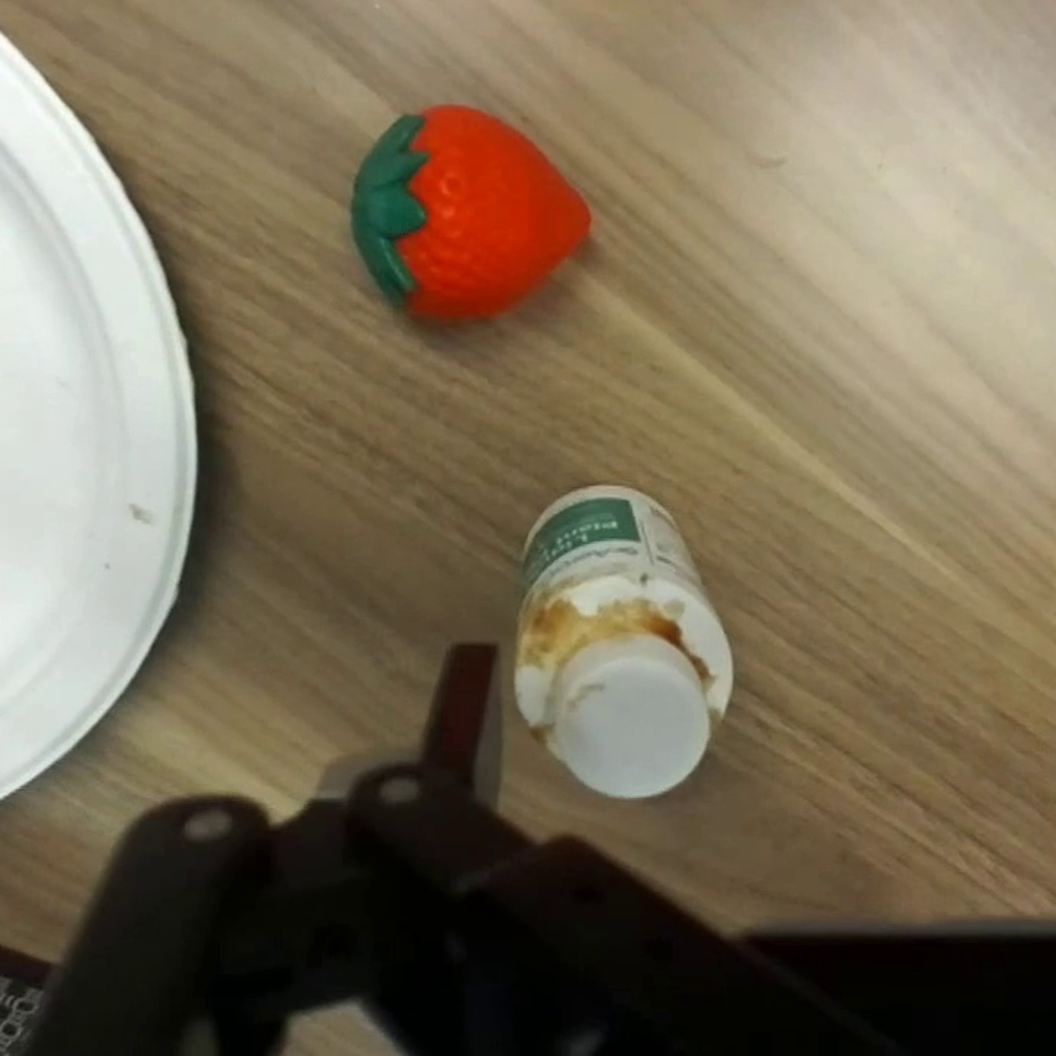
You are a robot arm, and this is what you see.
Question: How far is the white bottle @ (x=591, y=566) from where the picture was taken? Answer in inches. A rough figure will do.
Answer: 8 inches

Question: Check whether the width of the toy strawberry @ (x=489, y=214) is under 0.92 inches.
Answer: no

